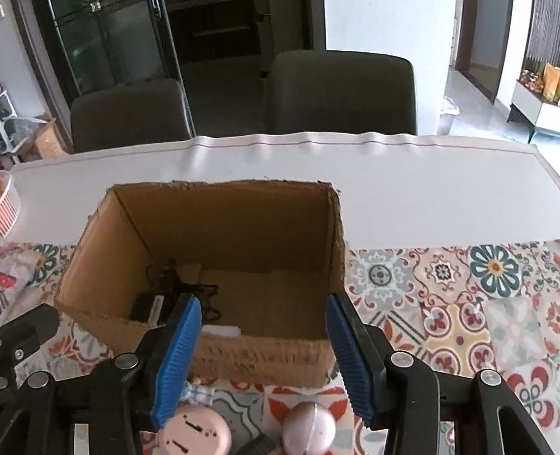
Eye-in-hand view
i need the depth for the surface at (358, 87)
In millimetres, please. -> It's 698 mm away.
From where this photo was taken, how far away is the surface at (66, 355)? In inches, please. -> It's about 12.7 in away.
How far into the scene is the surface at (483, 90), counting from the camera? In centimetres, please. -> Looks like 247.1 cm.
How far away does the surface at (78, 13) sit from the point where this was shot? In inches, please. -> 43.1 in or so.
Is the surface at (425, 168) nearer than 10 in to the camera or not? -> No.
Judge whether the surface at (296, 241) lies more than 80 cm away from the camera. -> No.
